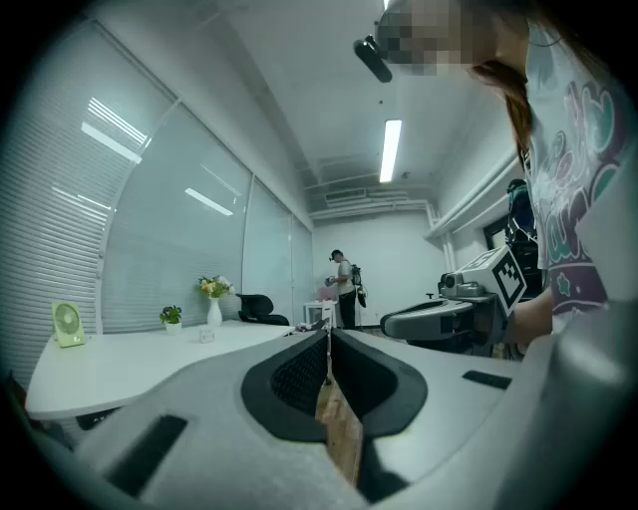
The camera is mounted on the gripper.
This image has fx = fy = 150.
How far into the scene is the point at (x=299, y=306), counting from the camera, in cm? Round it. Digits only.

242

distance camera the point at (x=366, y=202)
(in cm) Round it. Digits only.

299

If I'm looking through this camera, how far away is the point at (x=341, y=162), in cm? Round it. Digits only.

254

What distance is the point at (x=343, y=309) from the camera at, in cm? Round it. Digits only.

258

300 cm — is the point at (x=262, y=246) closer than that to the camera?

Yes.

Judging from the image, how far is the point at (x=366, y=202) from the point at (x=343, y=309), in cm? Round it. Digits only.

217

